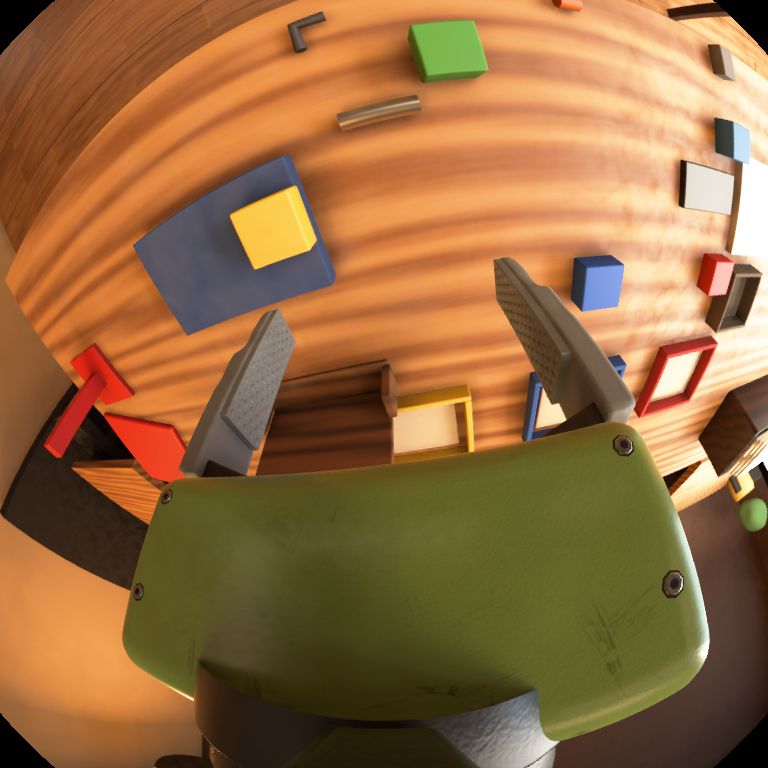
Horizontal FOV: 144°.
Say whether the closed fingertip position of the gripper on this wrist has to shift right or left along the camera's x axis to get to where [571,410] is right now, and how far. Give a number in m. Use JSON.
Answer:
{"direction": "right", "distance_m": 0.055}

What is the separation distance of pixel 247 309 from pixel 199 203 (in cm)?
11.2

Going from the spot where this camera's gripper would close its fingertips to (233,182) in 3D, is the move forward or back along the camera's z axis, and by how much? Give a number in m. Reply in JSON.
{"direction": "forward", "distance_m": 0.042}

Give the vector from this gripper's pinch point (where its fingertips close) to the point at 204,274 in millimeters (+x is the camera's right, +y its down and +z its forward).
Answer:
(-168, -62, 96)

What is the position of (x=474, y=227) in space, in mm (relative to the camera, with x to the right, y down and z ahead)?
(78, -136, 232)

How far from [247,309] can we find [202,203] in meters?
0.111

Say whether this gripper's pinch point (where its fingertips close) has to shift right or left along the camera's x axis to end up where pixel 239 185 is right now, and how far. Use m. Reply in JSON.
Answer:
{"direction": "left", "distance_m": 0.114}

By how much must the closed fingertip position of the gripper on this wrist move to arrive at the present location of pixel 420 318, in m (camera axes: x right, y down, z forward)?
(0.035, -0.026, 0.159)

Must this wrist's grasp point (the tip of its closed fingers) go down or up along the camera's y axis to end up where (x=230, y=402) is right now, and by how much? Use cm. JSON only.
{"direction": "down", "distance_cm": 4.6}

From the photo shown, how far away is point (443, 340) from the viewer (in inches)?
12.52

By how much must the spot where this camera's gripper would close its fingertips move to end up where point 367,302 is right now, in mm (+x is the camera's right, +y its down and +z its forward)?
(-17, -39, 147)

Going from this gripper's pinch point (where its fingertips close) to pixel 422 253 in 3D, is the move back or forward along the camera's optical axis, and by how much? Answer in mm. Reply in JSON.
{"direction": "forward", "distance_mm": 111}

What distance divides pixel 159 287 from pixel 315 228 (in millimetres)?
175

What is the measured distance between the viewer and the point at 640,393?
1.224 feet

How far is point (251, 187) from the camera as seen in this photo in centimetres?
18.7

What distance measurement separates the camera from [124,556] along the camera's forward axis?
1.094m

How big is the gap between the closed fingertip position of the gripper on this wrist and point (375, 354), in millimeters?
192

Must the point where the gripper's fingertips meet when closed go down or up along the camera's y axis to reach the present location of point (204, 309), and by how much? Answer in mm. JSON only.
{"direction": "up", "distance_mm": 35}

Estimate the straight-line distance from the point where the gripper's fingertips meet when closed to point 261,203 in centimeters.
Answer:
12.8

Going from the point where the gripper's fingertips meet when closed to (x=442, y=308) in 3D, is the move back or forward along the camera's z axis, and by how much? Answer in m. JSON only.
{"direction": "forward", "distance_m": 0.150}
